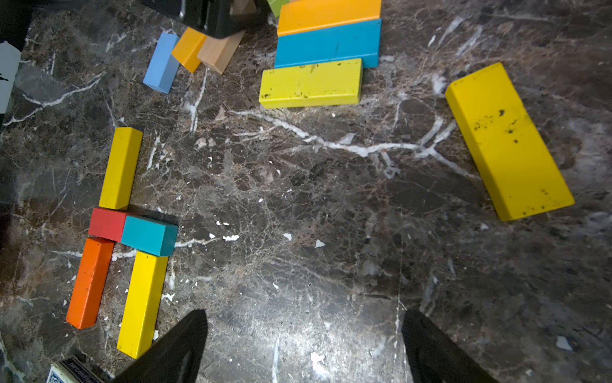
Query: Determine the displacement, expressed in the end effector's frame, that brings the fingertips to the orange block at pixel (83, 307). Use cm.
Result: 24.4 cm to the left, 12.1 cm down, 9.7 cm forward
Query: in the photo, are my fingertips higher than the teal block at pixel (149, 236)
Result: no
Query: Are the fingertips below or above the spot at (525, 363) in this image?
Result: above
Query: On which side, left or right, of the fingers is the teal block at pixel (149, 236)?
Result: left
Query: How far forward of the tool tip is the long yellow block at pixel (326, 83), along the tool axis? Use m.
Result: 0.134 m
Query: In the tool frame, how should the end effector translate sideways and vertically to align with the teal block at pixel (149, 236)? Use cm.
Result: 15.6 cm to the left, 4.2 cm down
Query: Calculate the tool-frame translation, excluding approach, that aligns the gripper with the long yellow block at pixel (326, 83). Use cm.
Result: 1.8 cm to the right, 8.7 cm up
